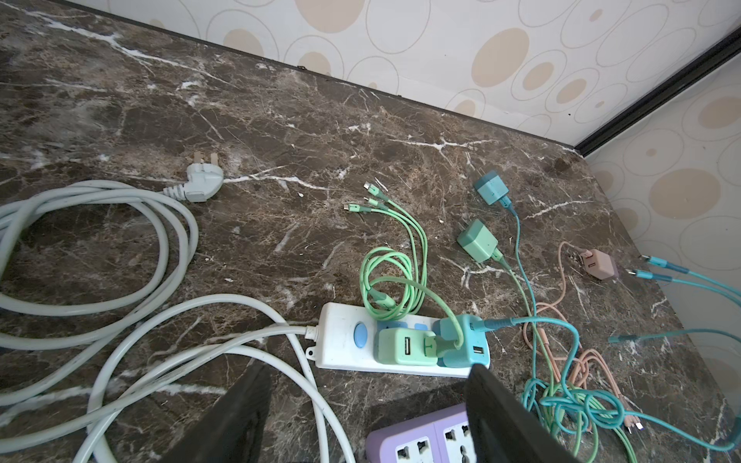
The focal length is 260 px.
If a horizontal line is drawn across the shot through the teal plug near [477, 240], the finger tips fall below it.
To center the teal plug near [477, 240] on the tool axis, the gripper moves 0.157 metres to the right and 0.084 metres down.
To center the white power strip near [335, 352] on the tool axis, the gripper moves 0.025 metres to the left and 0.103 metres down.
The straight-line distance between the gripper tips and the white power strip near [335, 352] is 0.144 metres.
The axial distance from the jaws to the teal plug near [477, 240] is 0.254 metres.
